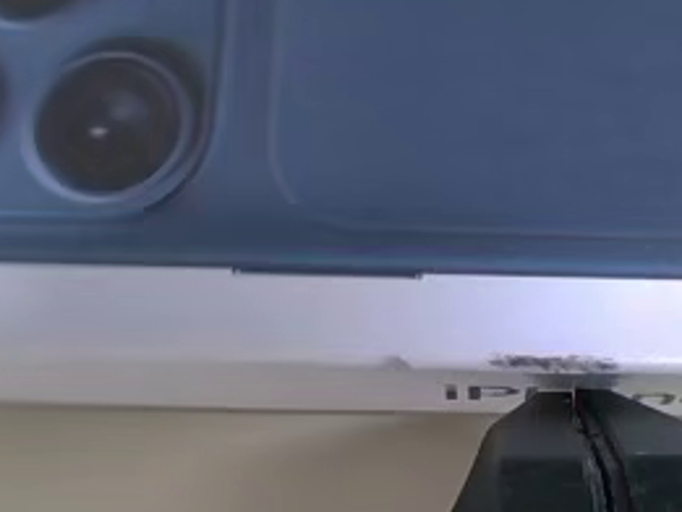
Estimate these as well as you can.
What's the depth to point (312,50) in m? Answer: I'd say 0.097 m.
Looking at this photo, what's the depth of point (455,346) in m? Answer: Somewhere near 0.085 m.
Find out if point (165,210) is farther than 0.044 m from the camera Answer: yes
